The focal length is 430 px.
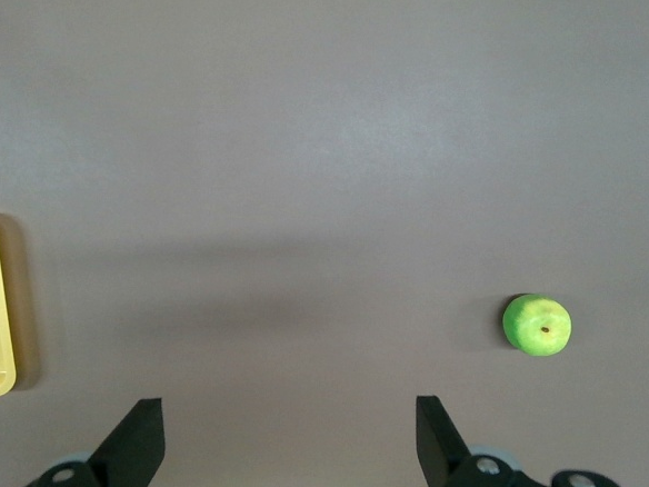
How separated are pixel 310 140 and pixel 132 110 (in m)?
0.243

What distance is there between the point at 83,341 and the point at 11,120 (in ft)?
1.060

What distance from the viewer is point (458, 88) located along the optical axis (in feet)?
1.883

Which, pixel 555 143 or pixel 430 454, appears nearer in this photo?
pixel 430 454

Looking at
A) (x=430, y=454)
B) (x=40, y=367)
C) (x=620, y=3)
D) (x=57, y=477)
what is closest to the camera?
(x=57, y=477)

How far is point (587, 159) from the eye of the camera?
0.587 meters

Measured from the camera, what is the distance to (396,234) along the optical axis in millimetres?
601

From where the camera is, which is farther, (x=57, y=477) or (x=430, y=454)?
(x=430, y=454)

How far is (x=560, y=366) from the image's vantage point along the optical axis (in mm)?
629

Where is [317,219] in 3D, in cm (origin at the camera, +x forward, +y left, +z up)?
(59.7, 1.0, 3.3)

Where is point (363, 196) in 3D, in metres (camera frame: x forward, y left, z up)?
(0.593, -0.054, 0.065)

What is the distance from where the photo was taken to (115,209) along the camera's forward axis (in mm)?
594

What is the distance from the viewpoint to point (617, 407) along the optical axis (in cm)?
63.8

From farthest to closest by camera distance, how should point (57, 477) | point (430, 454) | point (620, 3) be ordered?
point (620, 3), point (430, 454), point (57, 477)

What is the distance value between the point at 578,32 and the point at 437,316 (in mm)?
419

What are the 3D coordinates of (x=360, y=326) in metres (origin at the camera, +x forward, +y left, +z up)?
(0.619, -0.052, -0.119)

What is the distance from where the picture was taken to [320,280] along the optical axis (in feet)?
1.999

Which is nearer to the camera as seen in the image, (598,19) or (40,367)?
(598,19)

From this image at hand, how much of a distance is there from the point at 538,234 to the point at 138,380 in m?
0.615

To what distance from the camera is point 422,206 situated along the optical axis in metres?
0.596

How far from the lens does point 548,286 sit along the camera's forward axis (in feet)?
2.010

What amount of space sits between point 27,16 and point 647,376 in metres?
1.000

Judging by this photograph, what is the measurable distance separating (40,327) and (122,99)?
350 mm
